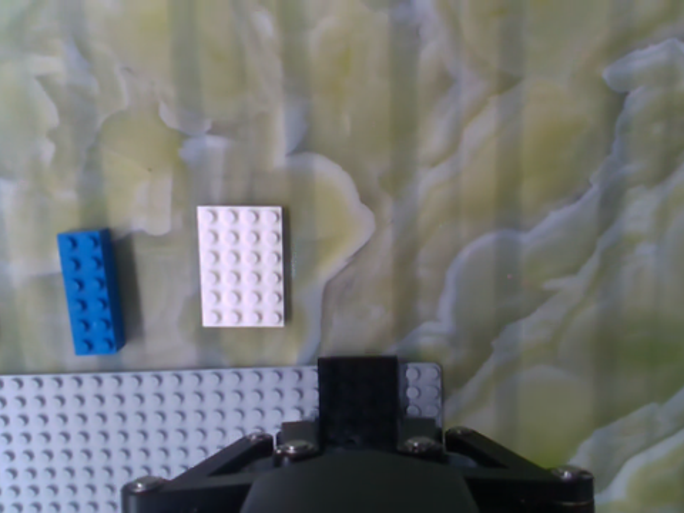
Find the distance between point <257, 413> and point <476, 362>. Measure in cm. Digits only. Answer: 9
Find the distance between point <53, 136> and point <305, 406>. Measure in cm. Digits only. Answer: 14
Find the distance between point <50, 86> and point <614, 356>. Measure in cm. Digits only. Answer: 24
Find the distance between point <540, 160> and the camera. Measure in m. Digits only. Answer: 0.24
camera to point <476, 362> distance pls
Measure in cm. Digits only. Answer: 26
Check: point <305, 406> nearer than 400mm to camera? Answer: yep
